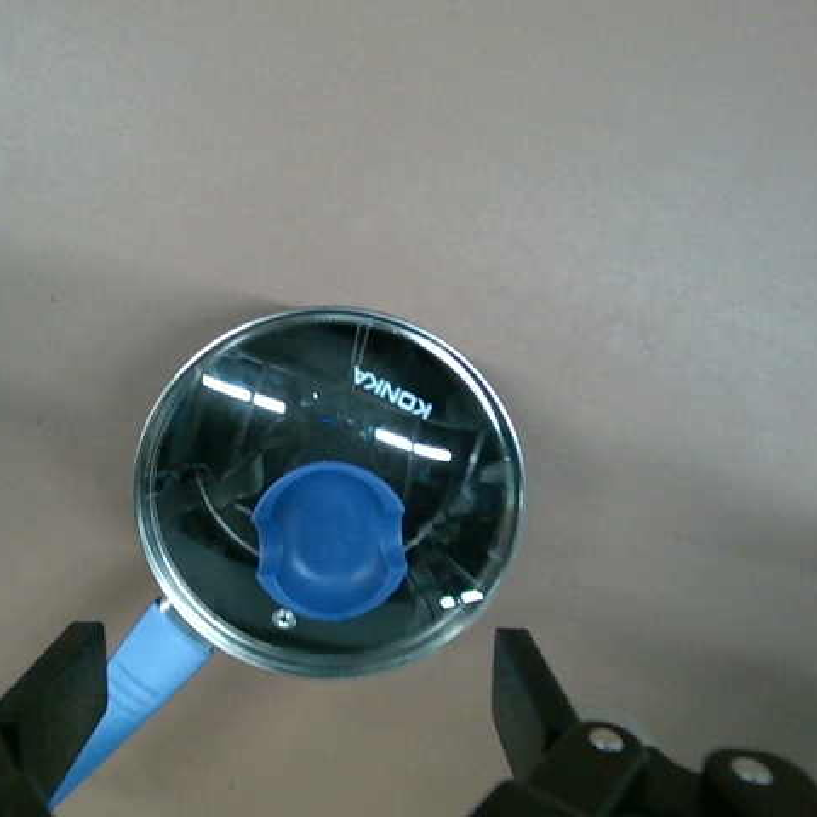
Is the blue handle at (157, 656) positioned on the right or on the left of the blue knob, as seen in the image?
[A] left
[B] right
A
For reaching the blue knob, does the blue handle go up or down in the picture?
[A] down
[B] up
B
